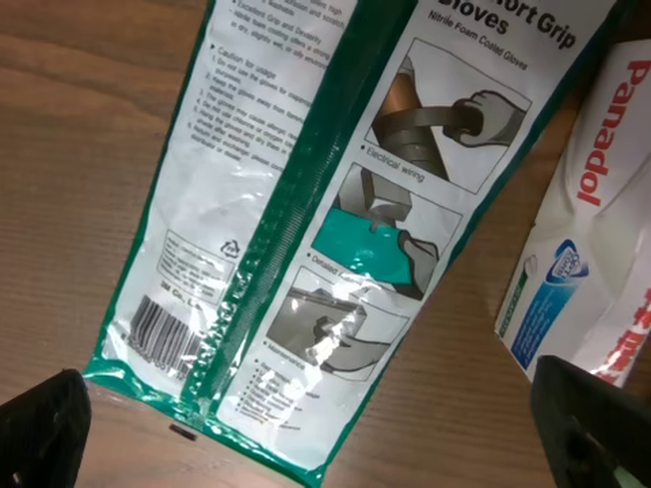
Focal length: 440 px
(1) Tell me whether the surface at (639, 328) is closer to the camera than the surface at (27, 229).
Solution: Yep.
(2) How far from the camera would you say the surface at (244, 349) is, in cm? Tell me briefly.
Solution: Approximately 19.9 centimetres.
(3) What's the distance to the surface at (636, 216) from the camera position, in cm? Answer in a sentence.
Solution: The surface at (636, 216) sits about 13.8 centimetres away.
